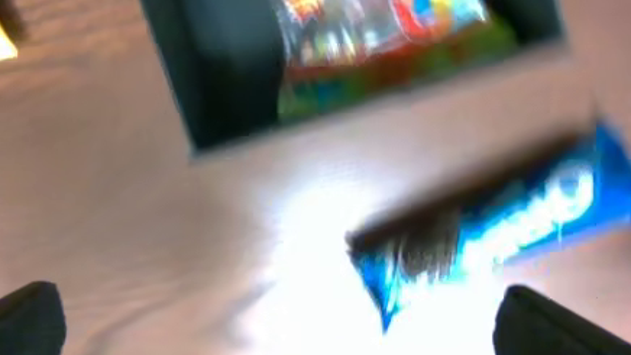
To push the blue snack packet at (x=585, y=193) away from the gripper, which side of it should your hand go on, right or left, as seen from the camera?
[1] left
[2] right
1
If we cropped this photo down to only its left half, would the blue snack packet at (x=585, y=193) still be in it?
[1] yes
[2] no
2
